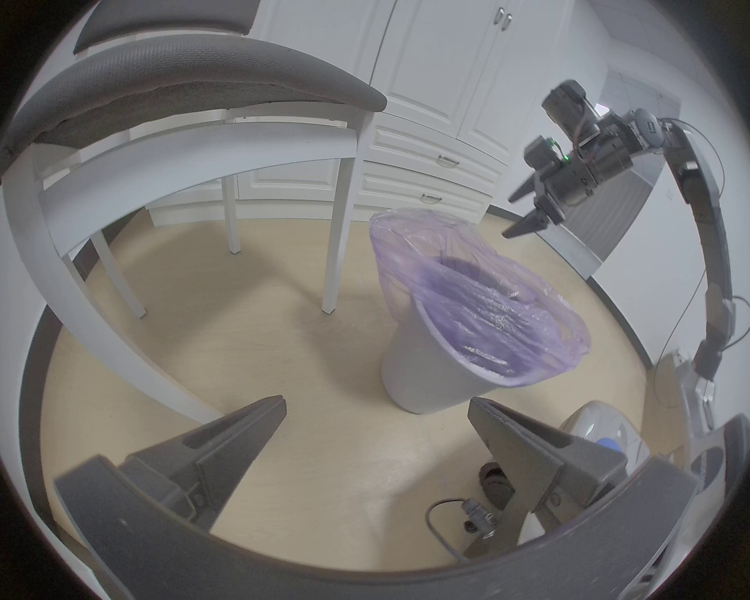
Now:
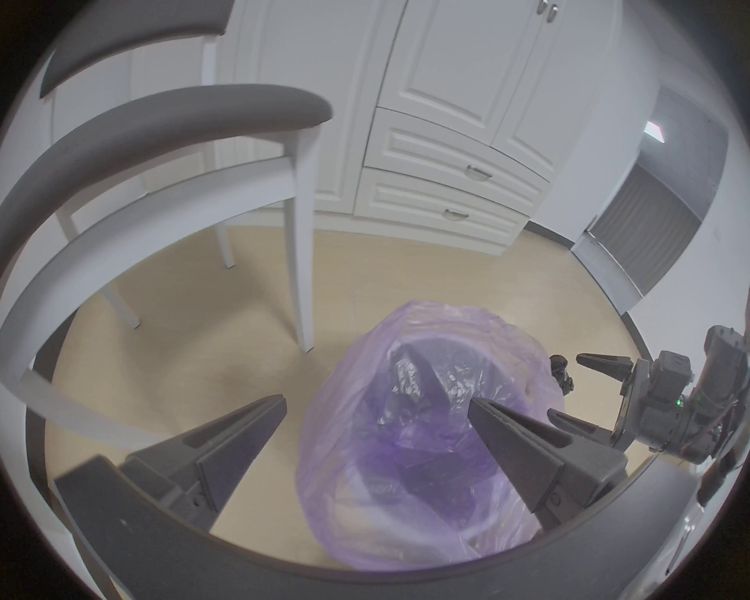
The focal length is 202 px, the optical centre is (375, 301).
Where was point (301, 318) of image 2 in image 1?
[335, 269]
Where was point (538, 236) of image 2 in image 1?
[500, 218]
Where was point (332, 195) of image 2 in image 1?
[325, 186]
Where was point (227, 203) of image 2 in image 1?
[326, 148]
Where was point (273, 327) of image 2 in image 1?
[292, 296]
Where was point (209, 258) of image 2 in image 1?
[212, 248]
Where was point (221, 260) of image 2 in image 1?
[225, 248]
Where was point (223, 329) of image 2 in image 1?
[243, 304]
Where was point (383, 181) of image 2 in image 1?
[369, 171]
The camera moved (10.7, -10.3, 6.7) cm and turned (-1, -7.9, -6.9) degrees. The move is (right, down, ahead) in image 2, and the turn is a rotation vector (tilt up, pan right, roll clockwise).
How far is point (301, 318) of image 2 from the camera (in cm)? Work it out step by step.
In image 1: (335, 269)
Lens distortion: small
Corrected for the turn = (335, 269) rotated by (1, 7.9, 6.9) degrees = (367, 263)
Shift in x = 367 − 301 = 66 px
Pixels from centre = 367 − 375 = -8 px
Depth = (focal length × move right − pixels from centre × move ahead) ÷ shift = (202 × 10.7 − (-8) × 6.7) ÷ 66 = (2161.4 − (-53.6)) ÷ 66 = 2215 ÷ 66 = 33.6 cm
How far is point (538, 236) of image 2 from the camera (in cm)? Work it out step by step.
In image 1: (500, 218)
Lens distortion: too large to triangulate
Estimated depth ≈ 148.1 cm
